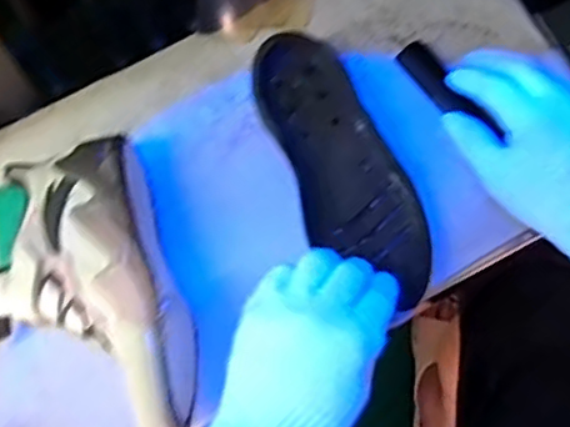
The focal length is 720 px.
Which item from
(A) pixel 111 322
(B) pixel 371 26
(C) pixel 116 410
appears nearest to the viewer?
(A) pixel 111 322

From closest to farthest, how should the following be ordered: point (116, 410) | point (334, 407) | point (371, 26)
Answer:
1. point (334, 407)
2. point (116, 410)
3. point (371, 26)

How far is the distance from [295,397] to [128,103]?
1.016 feet

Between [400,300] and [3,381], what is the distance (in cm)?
30.6

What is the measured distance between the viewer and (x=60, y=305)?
20.85 inches

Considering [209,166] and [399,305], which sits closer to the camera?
[399,305]

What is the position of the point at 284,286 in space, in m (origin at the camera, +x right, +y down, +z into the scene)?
(0.001, 0.048, 0.477)

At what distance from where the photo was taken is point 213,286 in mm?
570

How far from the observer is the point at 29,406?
563 mm

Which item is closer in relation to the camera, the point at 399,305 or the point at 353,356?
the point at 353,356

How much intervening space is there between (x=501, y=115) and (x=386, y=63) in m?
0.13

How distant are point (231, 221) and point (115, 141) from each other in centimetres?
11.1

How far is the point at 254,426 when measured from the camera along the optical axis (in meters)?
0.45

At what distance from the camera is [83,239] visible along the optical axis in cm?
51.9

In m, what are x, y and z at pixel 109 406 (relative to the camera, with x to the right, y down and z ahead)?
(-0.129, 0.144, 0.560)

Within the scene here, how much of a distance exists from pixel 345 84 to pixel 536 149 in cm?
16.5

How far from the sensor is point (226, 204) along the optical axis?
597 millimetres

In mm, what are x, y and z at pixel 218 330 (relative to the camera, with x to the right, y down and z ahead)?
(-49, 87, 553)

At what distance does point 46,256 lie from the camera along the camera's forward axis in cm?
52.9

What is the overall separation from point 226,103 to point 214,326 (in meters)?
0.19

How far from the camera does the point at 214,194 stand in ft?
1.96

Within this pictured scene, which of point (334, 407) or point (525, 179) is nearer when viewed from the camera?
point (334, 407)

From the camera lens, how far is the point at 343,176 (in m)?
0.57
